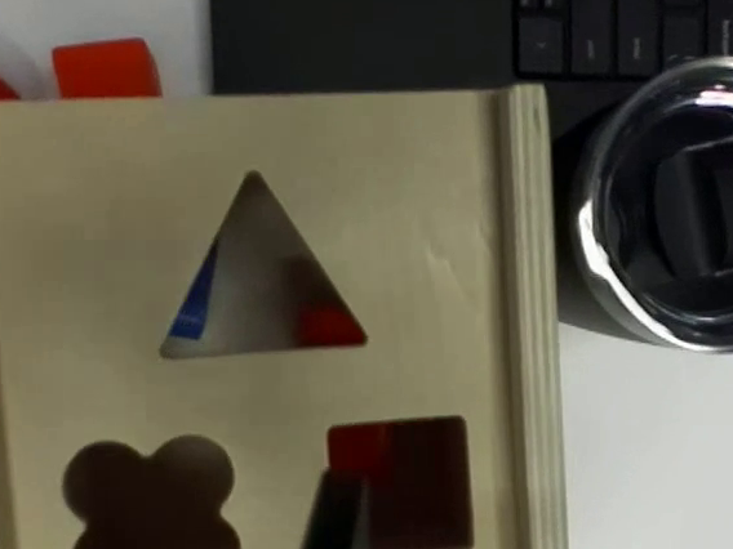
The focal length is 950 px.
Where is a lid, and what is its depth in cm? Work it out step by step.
Position in the image: (712, 211)
Edge pixels: (712, 58), (712, 351)
Apparent span = 351 - 58 = 293 px
Real span ≈ 7.1 cm
Depth = focal length × real span / apparent span = 950 × 7.1 / 293 = 23.0 cm
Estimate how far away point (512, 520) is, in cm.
22.5
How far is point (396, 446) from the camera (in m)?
0.235
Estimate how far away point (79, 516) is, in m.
0.211
